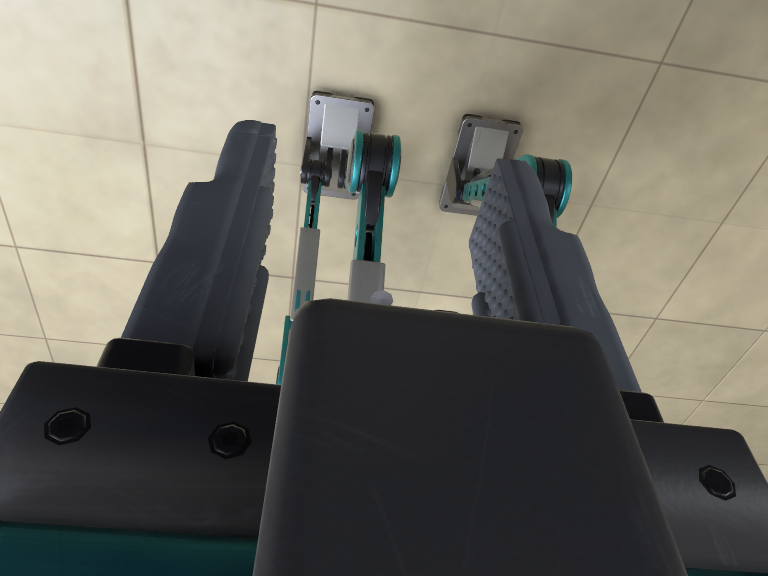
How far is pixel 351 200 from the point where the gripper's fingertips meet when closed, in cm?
107.3

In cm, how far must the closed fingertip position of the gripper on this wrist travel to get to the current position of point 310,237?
85.7

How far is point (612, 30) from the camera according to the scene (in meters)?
0.992

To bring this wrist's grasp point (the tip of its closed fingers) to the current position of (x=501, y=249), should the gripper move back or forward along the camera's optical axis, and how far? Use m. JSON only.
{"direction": "back", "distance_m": 0.028}

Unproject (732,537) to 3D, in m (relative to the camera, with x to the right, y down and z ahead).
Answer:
(0.041, 0.029, 0.070)

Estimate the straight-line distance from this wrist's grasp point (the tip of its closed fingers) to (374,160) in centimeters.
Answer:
51.9

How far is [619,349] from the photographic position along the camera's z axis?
10.5 centimetres

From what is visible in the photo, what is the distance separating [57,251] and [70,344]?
314 millimetres

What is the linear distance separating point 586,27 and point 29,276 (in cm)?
126.5

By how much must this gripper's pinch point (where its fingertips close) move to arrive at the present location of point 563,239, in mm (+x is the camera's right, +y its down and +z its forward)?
(39, 16, -30)

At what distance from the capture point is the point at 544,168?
691 mm

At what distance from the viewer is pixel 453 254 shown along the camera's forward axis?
4.326 feet

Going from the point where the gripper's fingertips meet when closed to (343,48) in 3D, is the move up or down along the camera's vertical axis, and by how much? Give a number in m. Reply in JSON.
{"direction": "up", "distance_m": 0.381}

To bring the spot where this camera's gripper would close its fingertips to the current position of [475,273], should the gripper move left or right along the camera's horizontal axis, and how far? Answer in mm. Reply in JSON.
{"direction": "right", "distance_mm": 25}

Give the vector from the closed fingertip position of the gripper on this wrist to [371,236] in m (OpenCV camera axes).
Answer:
(-0.013, -0.031, 0.506)

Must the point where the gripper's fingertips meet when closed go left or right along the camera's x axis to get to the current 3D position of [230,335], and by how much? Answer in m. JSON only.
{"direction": "left", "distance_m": 0.023}

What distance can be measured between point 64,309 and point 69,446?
1.536 m

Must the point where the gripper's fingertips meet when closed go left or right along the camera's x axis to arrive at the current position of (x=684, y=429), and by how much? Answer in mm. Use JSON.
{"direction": "right", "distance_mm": 42}

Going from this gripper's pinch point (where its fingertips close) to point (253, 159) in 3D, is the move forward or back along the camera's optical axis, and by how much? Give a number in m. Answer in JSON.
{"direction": "back", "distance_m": 0.026}

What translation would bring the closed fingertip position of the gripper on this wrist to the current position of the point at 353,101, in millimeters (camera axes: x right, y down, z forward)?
(-53, -303, 888)
